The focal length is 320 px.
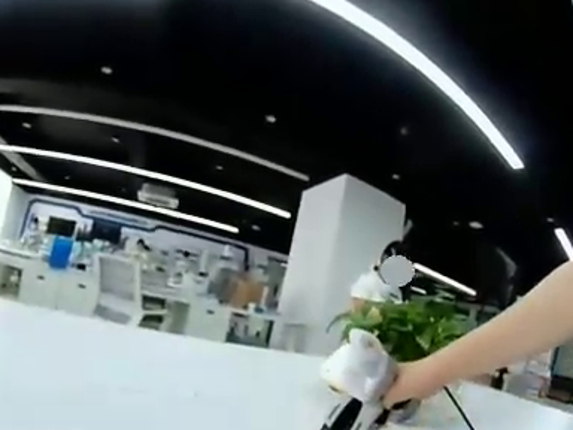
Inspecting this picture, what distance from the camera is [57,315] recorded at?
0.789m

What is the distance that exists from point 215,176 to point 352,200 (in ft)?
6.919

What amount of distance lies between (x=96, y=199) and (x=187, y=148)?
87.21 inches

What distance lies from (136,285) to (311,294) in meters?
1.905

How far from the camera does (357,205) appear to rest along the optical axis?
3.474 metres

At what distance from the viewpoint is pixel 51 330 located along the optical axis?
62.6cm

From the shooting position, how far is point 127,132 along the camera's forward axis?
3.427m

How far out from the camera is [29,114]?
285.1 cm

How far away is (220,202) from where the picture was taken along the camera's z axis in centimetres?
520.4

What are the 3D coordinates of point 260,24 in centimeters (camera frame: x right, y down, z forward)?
(-11.9, -127.2, 181.0)

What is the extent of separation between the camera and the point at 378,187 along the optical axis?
362.8cm

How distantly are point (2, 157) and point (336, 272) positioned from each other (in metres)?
5.744

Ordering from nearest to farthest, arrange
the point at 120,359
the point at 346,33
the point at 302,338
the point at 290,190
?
the point at 120,359
the point at 346,33
the point at 302,338
the point at 290,190

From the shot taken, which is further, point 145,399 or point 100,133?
point 100,133

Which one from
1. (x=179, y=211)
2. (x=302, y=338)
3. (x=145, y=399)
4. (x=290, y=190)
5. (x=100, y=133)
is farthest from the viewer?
(x=179, y=211)

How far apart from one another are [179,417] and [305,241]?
3.389 metres

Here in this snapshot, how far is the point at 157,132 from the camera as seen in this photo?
130.08 inches

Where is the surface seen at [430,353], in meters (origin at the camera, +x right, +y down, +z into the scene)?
(0.356, 0.305, 0.648)

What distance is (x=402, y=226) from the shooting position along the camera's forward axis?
3.669 m

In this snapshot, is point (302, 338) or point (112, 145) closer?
point (302, 338)

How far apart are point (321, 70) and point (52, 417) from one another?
237.2cm

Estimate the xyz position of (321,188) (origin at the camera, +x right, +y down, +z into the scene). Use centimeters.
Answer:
(43.4, -33.0, 390.6)

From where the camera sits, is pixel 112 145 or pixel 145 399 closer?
pixel 145 399
